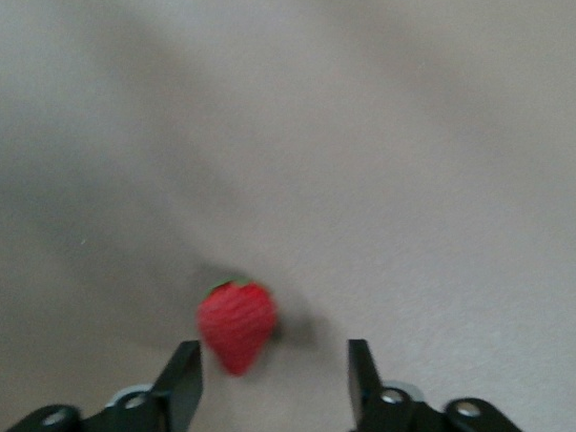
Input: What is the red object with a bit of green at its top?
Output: A strawberry
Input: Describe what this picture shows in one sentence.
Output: A single strawberry lies on a plain pale grey surface near the two black jaws of a gripper.
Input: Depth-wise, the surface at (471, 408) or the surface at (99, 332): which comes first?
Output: surface at (471, 408)
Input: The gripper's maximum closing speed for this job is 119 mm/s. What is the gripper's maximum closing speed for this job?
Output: The maximum closing speed is 119 mm/s.
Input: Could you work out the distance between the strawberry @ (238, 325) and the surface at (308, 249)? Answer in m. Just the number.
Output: 0.05
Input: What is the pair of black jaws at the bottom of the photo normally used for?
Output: They are used for gripping and picking up objects.
